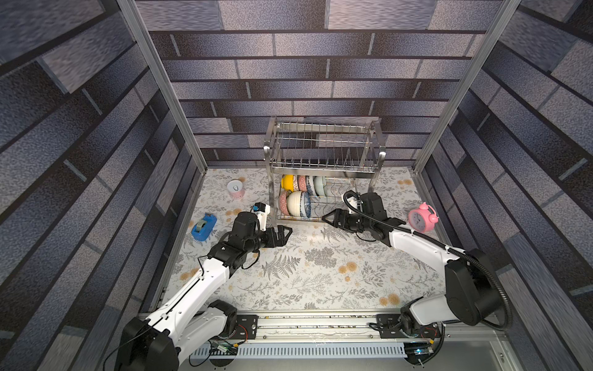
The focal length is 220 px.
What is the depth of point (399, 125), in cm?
108.5
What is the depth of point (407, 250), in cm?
58.5
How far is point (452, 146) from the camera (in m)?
0.99
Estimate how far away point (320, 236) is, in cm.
97.7
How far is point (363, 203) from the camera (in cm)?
71.0
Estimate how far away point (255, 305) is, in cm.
80.3
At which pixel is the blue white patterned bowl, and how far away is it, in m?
(312, 183), 0.999 m
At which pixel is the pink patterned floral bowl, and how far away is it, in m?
(283, 197), 0.943 m
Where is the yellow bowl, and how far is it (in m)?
(287, 181), 1.024 m
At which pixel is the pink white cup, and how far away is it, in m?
(235, 187), 1.077 m
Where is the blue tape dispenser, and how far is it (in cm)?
(205, 226), 96.1 cm
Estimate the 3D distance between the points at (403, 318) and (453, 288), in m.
0.29
